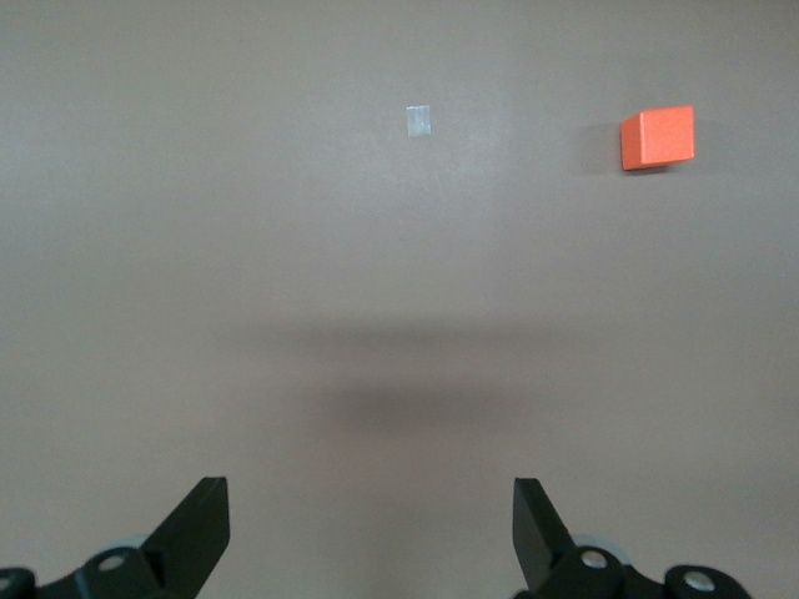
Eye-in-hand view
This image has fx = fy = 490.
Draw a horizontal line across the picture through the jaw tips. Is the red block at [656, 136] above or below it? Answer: above
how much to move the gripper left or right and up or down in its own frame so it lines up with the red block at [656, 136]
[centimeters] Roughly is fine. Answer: 25 cm right; 20 cm up
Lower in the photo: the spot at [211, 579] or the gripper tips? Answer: the spot at [211, 579]
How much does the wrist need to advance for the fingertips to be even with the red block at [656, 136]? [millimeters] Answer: 311 mm
